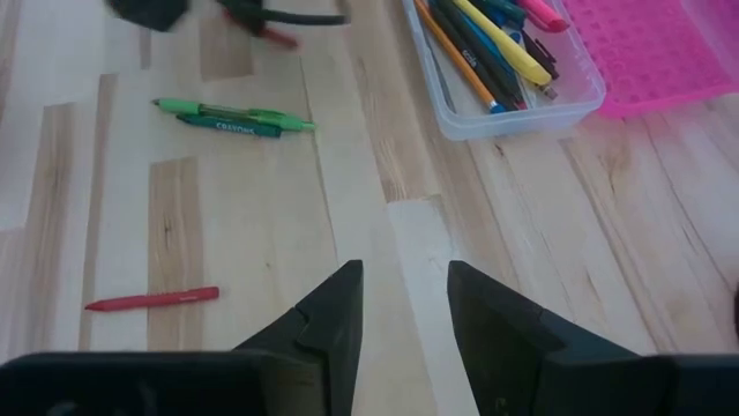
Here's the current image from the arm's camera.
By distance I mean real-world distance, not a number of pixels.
* **straight-line distance point x=634, y=83 to point x=80, y=164:** 47 centimetres.
* **straight-line distance point x=383, y=273 to point x=164, y=304:** 15 centimetres.
* **straight-line distance point x=574, y=50 to point x=456, y=393:** 29 centimetres.
* **closer one (point x=164, y=304, point x=80, y=164):** Point x=164, y=304.
* **point x=456, y=393 range from camera:** 24 centimetres.
* **deeper object, point x=634, y=83 vs point x=383, y=273:** Point x=634, y=83.
* **point x=322, y=102 depth (from camera):** 32 centimetres.
